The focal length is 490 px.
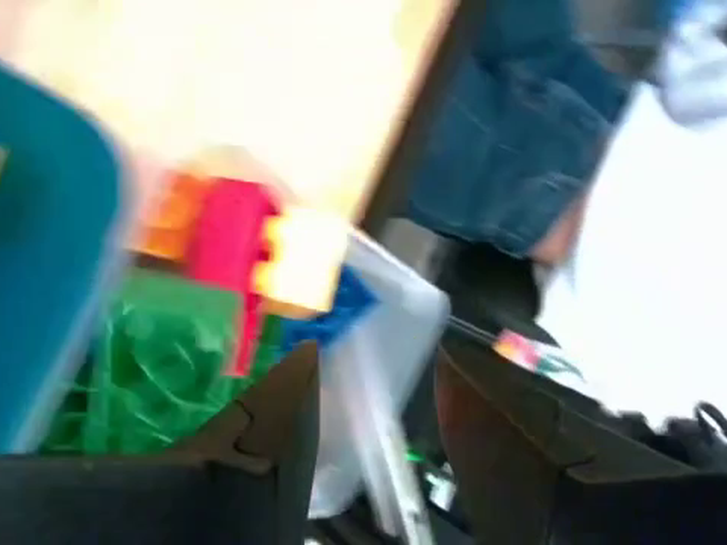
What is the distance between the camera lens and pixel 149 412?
152 millimetres

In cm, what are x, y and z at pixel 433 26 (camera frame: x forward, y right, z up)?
(28.6, 4.0, 14.2)

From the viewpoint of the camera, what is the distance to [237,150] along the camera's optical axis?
210 millimetres

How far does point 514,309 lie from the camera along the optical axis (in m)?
0.717

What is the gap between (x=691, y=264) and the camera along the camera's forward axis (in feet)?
2.176

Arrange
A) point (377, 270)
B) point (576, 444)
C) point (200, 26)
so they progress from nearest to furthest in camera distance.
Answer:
point (576, 444), point (200, 26), point (377, 270)

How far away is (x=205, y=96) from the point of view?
188mm

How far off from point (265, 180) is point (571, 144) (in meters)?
0.556

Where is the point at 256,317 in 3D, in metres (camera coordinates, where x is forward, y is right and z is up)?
(0.161, -0.036, -0.015)

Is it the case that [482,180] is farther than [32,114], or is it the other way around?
[482,180]

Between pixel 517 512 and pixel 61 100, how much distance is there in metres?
0.121

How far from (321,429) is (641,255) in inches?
22.80

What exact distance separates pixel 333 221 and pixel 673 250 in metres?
0.655

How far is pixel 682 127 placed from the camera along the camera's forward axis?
693mm

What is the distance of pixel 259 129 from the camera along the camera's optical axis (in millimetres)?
215

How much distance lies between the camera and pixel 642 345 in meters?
0.667

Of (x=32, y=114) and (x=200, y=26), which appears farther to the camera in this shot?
(x=200, y=26)
